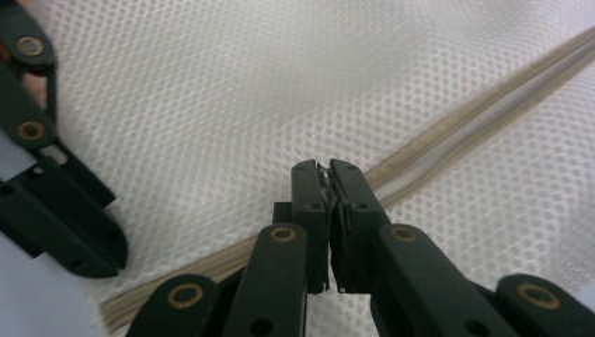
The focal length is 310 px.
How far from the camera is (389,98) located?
0.449ft

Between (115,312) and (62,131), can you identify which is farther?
(62,131)

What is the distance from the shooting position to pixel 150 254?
91 millimetres

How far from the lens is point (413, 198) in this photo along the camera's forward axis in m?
0.102

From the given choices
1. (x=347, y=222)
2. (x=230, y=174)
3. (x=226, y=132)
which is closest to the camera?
(x=347, y=222)

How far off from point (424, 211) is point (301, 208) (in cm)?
4.8

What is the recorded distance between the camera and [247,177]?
0.105m

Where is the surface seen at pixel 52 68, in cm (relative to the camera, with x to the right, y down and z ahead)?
(-9.9, -4.1, 12.3)

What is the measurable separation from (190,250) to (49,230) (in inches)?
1.77

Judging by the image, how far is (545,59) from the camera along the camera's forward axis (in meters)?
0.154

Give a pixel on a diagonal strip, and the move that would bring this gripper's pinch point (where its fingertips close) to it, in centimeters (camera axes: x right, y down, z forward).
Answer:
(455, 138), offset (6.0, -2.0, 2.0)

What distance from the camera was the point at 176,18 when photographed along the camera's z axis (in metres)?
0.146

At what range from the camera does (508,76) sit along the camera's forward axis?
14.6 cm

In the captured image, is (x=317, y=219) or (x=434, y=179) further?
(x=434, y=179)

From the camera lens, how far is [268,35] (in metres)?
0.150

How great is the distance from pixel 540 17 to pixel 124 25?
219 millimetres

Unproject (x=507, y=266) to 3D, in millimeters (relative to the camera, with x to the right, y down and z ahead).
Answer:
(64, 30, 92)

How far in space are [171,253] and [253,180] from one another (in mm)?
34
